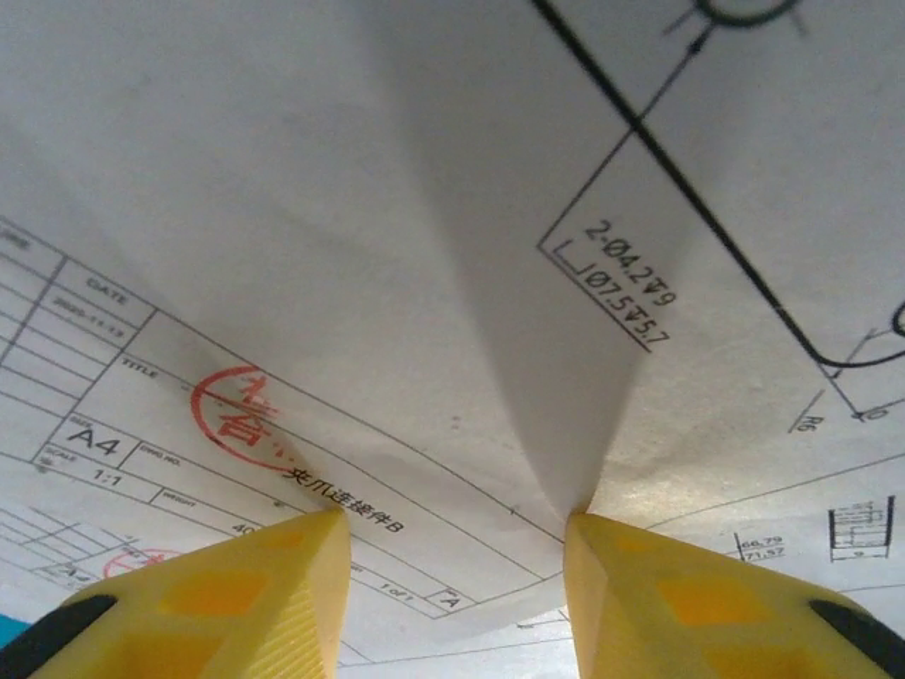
Query: In the camera image, which way does the gripper travel when it goes straight from the boxed dimension note at <622, 283> over to the red round stamp at <241, 415>: right or left?
[1] left [2] right
Result: 1
Query: If the wrist camera were rolled a half turn about its viewing axis before the shot, which side of the files at <396, 212> would the red round stamp at <241, 415> appear on, left or right?
[1] right [2] left
Result: 1
Query: In a NumPy image array indexed as img[row, col] with row 0 at the top, is the row index of the files at <396, 212> larger than that of the red round stamp at <241, 415>?
[1] yes [2] no
Result: 2
Query: In image pixels, stepping by dx = x of the files at <396, 212> minus x of the boxed dimension note at <622, 283> moves you which way, right or left?
[1] left [2] right
Result: 1
